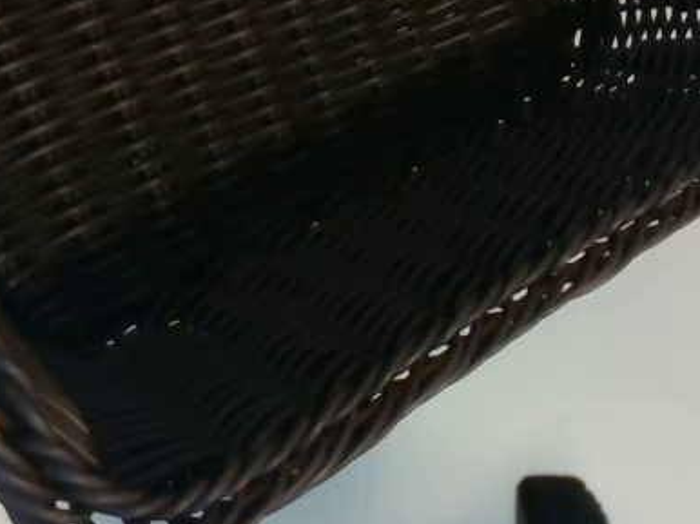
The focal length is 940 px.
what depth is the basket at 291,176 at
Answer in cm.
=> 27.4 cm
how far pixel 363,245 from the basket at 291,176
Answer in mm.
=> 35 mm
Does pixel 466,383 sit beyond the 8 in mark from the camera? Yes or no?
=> yes
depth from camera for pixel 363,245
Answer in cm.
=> 25.6 cm
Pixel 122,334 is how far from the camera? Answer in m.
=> 0.246 m
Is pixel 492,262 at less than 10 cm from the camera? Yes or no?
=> no
